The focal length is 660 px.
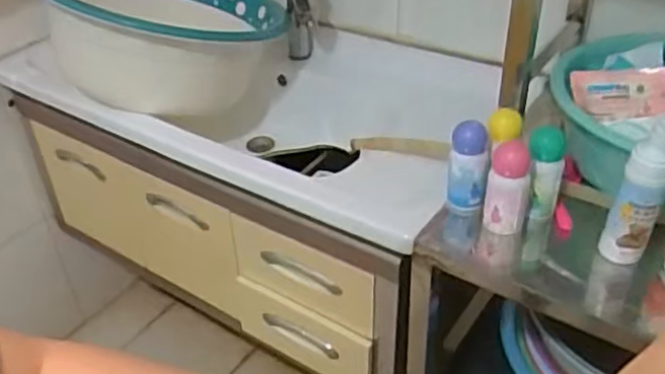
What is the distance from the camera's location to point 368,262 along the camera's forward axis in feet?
3.366

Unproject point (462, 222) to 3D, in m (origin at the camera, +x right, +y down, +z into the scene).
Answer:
(0.177, 0.049, 0.915)

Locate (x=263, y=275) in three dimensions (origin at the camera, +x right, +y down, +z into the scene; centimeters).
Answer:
(-12.6, 16.0, 119.2)

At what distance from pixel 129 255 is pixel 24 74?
44.8 centimetres

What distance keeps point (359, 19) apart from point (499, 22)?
1.188ft

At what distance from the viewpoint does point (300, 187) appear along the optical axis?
1.026 m

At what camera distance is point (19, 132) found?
4.762 feet

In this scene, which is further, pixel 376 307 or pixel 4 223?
pixel 4 223

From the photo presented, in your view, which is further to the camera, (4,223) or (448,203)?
(4,223)

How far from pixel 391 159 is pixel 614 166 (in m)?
0.347

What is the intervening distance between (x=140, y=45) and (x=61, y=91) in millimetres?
270

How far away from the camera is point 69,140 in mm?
1365

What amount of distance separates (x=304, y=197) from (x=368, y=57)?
46.2 centimetres

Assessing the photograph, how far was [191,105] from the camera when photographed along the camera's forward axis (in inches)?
47.46

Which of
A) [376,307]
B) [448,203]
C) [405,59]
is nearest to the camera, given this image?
[448,203]

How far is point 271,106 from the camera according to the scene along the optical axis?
1.467m

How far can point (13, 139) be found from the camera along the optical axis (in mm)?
1455

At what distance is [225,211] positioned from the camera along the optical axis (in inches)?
45.68

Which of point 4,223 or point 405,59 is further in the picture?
point 4,223

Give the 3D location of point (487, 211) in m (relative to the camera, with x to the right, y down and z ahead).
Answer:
(0.197, 0.031, 0.860)

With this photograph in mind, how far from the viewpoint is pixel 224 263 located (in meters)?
1.235

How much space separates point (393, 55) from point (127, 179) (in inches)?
23.38

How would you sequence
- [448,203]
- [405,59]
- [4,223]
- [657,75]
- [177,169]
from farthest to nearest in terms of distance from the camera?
1. [4,223]
2. [405,59]
3. [177,169]
4. [448,203]
5. [657,75]
